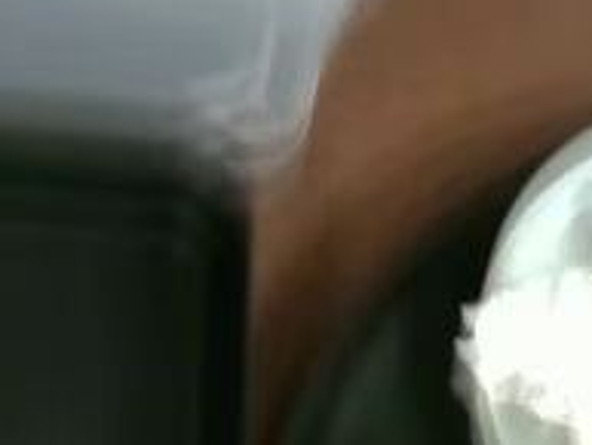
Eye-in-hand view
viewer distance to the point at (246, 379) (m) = 0.290
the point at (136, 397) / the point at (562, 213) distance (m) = 0.149
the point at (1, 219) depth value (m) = 0.313
